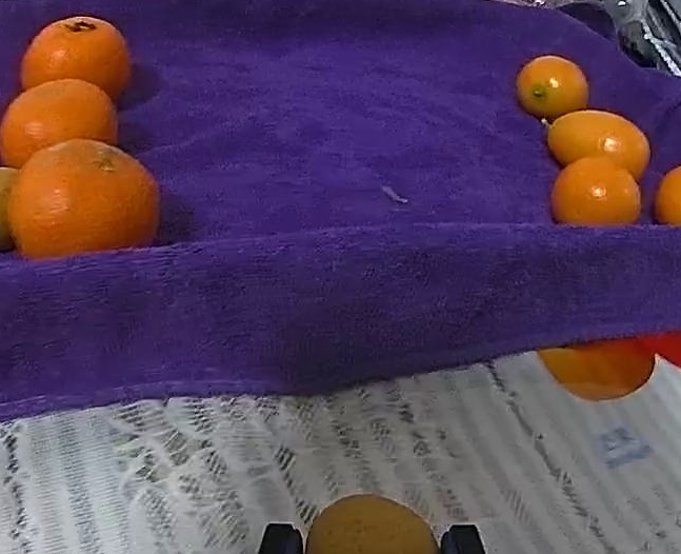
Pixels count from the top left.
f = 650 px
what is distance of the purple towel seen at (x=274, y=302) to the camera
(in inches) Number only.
5.5
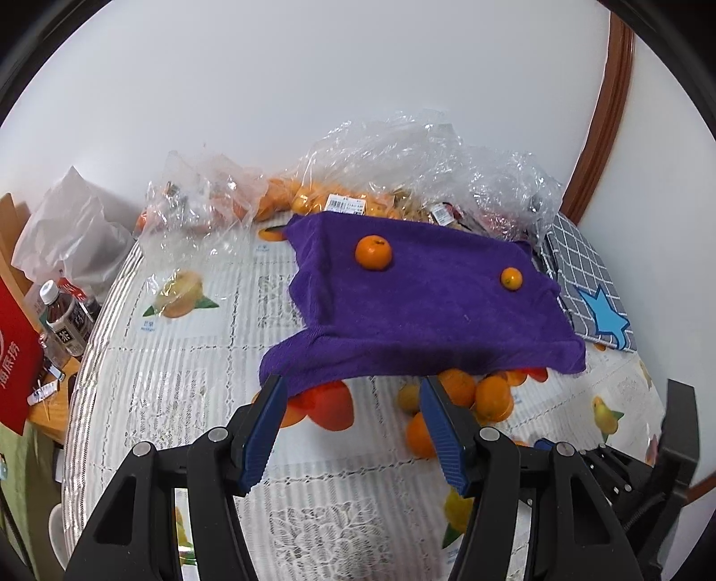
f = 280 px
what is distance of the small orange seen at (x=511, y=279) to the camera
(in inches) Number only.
13.4
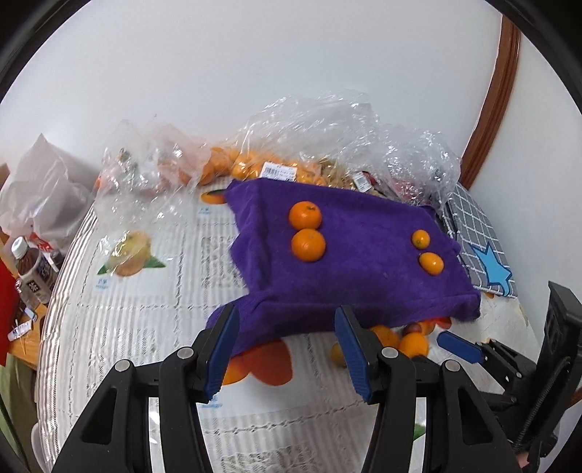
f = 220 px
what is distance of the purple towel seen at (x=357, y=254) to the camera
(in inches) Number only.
11.5
